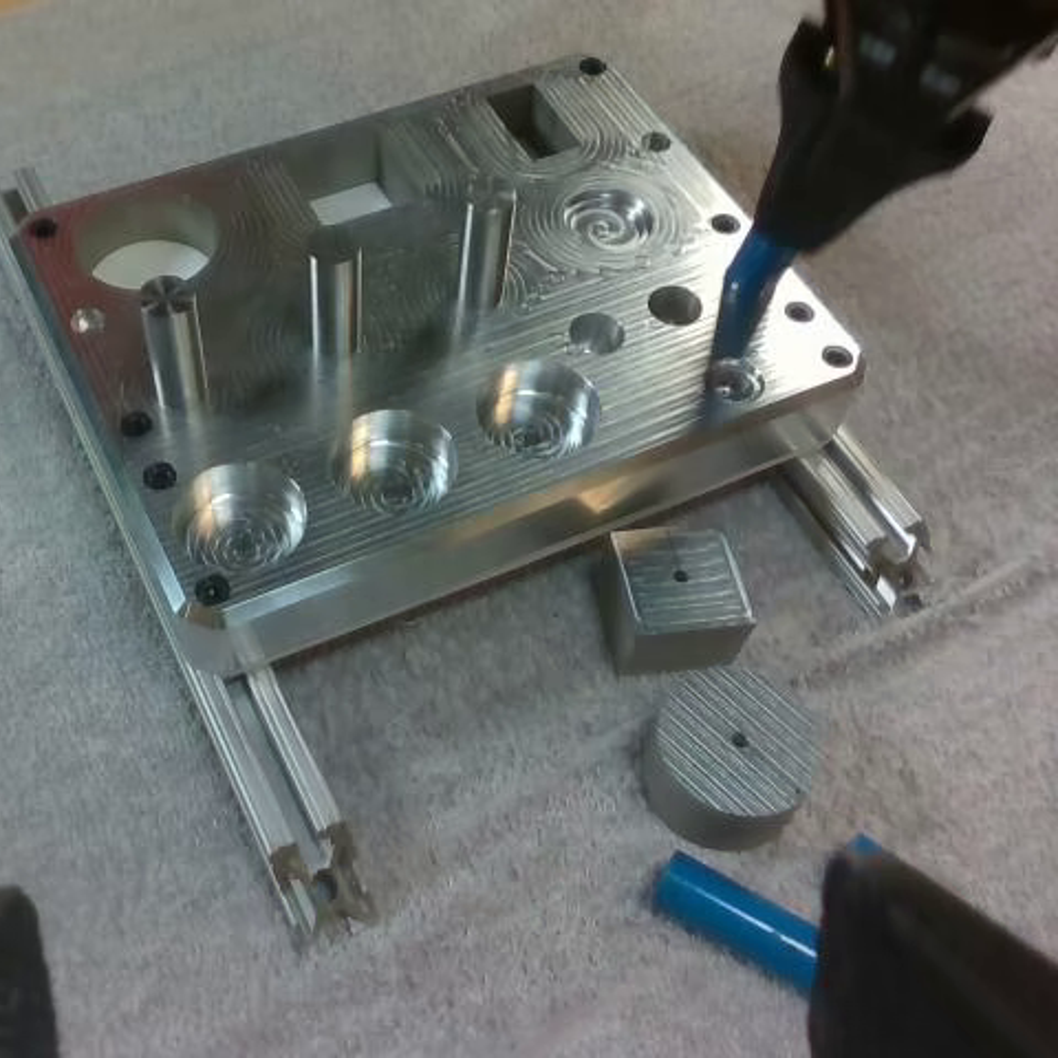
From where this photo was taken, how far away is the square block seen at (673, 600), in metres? 0.413 m
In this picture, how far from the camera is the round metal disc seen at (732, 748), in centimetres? 38.8 cm
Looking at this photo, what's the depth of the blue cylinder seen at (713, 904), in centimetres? 36.8 cm
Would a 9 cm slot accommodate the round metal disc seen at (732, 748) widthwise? Yes
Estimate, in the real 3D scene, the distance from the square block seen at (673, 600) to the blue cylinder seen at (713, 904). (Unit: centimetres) 9.3 cm
